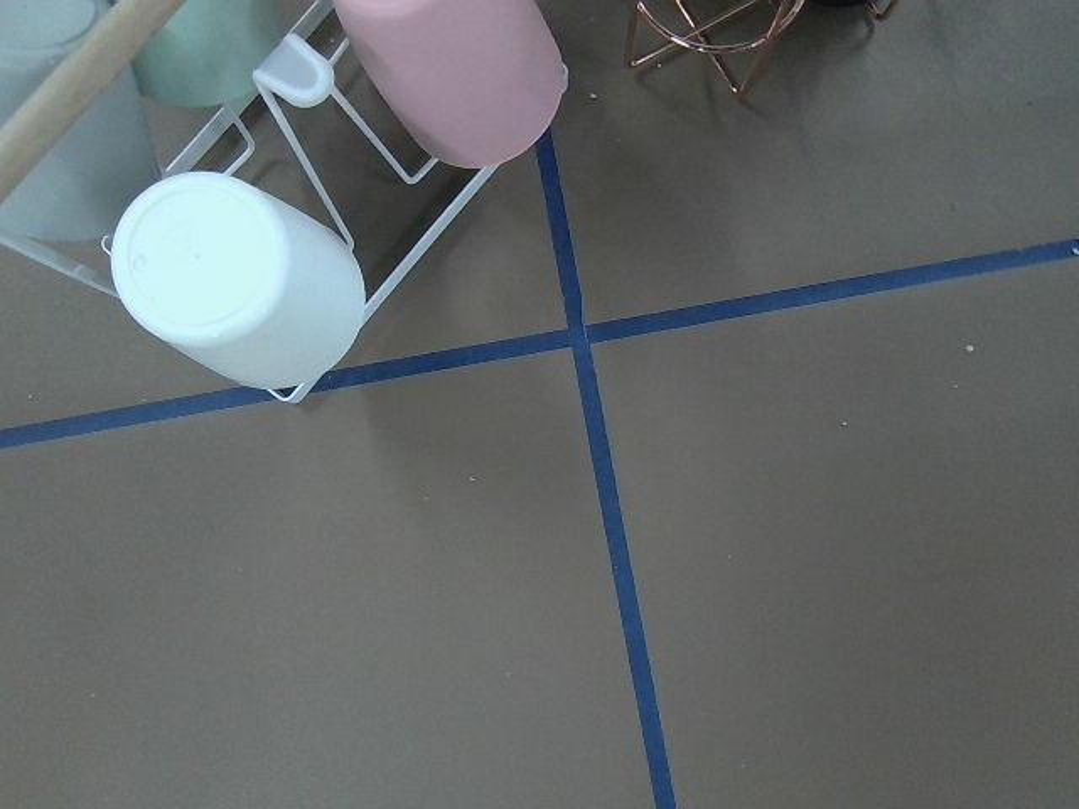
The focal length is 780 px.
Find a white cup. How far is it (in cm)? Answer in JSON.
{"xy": [226, 270], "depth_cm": 25.5}
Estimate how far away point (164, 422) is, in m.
0.412
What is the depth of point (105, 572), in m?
0.407
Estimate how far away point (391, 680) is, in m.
0.399
